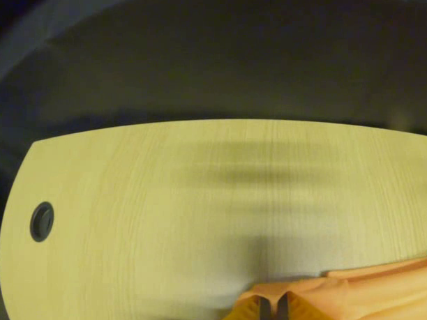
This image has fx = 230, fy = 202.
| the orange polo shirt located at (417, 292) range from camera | 11.0 centimeters |
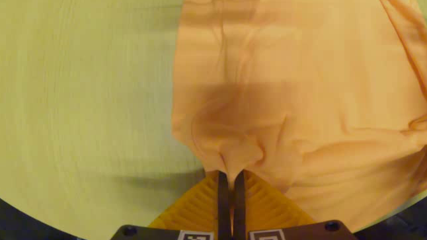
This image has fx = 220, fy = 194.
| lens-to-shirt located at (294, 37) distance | 14.5 centimeters |
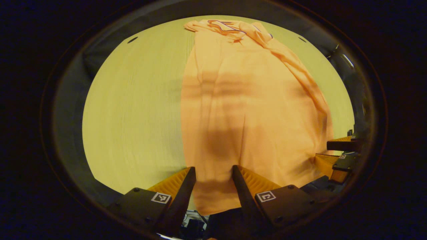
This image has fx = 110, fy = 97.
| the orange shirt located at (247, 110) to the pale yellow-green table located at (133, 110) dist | 19.2 centimeters |
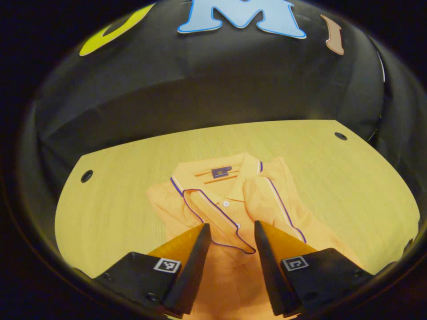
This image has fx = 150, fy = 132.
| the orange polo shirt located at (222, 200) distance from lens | 23.4 centimeters |
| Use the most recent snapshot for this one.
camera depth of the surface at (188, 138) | 41.9 centimeters |
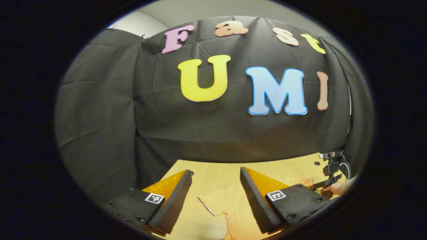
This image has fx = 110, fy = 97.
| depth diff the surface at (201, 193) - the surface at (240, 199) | 6.4 centimeters |
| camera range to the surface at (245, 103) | 65.7 centimeters |
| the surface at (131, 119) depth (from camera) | 81.5 centimeters |
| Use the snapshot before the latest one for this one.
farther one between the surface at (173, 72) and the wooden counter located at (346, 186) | The surface at (173, 72) |
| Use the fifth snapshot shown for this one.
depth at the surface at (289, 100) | 58.5 centimeters |
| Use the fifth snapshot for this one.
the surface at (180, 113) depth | 74.6 centimeters |
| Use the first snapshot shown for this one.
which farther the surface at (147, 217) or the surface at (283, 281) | The surface at (147, 217) |
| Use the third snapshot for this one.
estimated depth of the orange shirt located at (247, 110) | 14.8 centimeters |
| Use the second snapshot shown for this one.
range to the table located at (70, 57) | 15.4 centimeters |
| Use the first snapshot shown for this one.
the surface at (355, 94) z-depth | 22.6 centimeters |
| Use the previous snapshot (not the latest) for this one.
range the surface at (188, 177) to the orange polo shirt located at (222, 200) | 9.0 centimeters |
